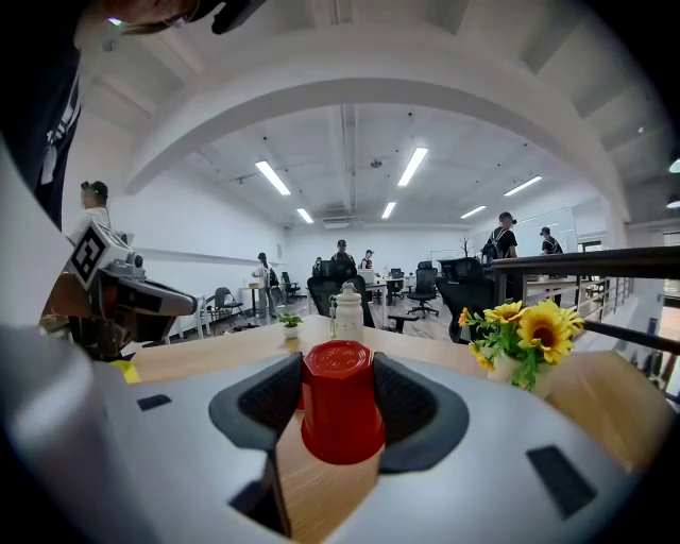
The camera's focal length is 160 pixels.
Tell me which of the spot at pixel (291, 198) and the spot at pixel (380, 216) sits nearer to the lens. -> spot at pixel (291, 198)
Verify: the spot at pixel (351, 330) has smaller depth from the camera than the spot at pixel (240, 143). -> yes
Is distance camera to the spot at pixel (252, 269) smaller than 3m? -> no
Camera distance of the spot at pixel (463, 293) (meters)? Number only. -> 0.93
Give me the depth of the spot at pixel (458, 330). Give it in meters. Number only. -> 1.09
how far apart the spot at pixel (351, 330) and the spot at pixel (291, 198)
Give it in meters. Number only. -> 4.97
